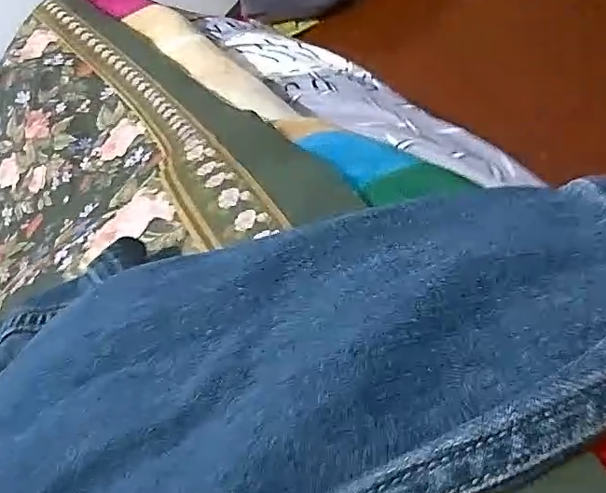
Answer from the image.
the spot at (281, 47) depth: 60.7 centimetres
the spot at (315, 329) camera range: 13.3 centimetres
dist the spot at (271, 437) to the spot at (281, 47): 55.8 centimetres
the spot at (600, 233) vs the spot at (450, 44) farther: The spot at (450, 44)
the spot at (249, 477) camera distance: 11.0 centimetres
measured depth of the spot at (271, 437): 11.4 centimetres
depth reading for the spot at (393, 410): 11.4 centimetres
3D distance between the spot at (393, 410) and the spot at (600, 233): 7.3 centimetres
